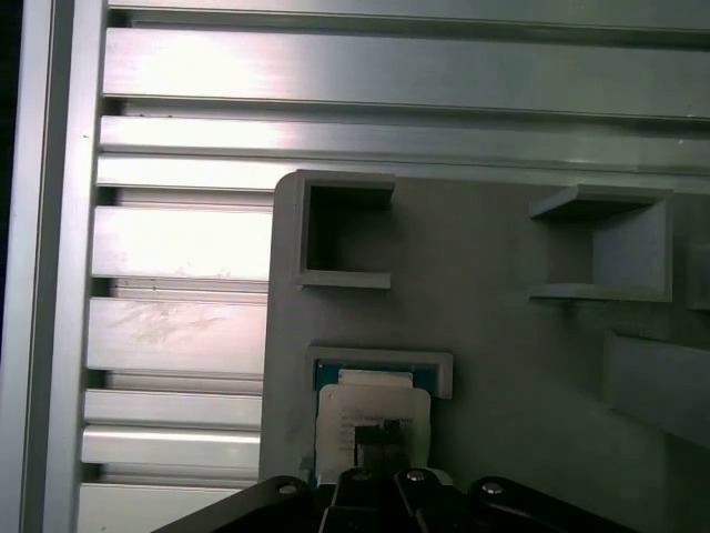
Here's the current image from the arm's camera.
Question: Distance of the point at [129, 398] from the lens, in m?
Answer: Approximately 0.189 meters

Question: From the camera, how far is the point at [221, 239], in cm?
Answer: Approximately 19.1 centimeters

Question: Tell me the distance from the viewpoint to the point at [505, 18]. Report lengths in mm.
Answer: Approximately 195 millimeters

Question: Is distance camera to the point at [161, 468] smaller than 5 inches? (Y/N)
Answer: N

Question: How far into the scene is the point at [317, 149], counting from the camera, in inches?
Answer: Approximately 7.6 inches

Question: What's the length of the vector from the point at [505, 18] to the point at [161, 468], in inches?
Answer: Approximately 9.8 inches

